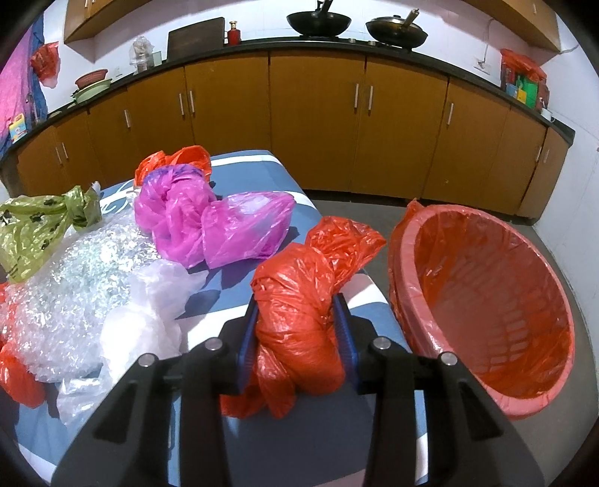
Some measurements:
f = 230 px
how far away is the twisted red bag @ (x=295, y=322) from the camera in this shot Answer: About 9.0 centimeters
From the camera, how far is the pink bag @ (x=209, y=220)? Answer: About 15.5 centimeters
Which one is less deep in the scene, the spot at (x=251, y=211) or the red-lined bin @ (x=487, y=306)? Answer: The spot at (x=251, y=211)
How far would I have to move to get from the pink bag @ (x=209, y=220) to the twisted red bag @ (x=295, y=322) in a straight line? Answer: About 10.2 centimeters
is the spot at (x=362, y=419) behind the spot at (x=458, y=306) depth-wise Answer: No
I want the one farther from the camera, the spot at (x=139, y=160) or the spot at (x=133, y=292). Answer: The spot at (x=139, y=160)
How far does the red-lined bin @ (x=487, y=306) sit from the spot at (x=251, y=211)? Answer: About 38.9 centimeters
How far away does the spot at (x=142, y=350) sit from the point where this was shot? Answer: About 8.8 centimeters
